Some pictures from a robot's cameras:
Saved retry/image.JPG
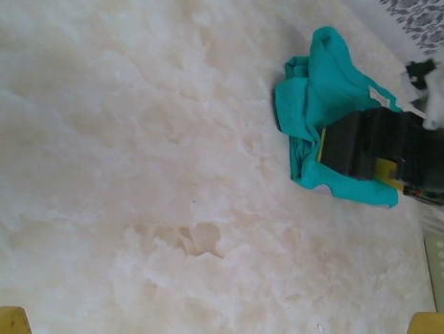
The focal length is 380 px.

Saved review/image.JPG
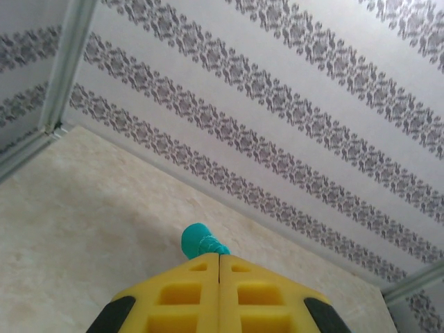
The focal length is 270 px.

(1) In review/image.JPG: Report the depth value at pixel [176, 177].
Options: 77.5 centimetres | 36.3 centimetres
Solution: 77.5 centimetres
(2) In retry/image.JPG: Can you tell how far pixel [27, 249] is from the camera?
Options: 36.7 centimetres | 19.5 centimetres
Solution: 19.5 centimetres
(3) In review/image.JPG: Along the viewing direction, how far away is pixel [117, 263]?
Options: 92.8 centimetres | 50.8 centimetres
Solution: 50.8 centimetres
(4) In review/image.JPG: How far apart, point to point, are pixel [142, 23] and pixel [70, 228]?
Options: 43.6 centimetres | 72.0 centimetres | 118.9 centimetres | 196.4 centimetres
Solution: 43.6 centimetres
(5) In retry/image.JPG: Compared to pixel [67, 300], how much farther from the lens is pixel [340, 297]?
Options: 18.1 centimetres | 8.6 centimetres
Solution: 18.1 centimetres
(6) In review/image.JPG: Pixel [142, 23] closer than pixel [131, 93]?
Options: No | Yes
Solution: Yes
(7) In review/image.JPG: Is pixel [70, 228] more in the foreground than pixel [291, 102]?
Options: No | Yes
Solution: Yes
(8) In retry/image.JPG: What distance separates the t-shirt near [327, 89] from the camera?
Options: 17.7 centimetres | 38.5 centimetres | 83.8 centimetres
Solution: 38.5 centimetres
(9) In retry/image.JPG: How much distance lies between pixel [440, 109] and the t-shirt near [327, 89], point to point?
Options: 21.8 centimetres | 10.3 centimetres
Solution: 10.3 centimetres
